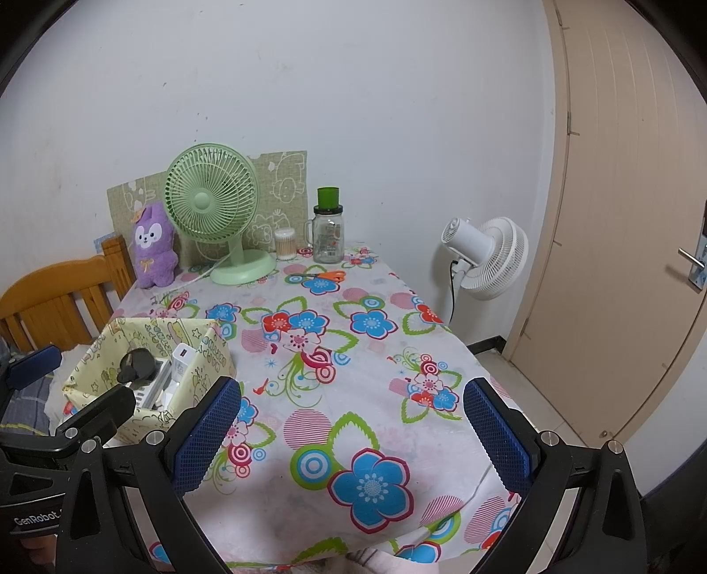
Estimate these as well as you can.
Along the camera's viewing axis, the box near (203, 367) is 26.1 cm out.
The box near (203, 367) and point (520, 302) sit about 142.1 cm from each other.
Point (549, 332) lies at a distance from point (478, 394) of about 131.0 cm.
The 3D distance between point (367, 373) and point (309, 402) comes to 9.2 cm.
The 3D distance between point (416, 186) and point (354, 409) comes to 71.2 cm.
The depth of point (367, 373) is 36.8 cm.
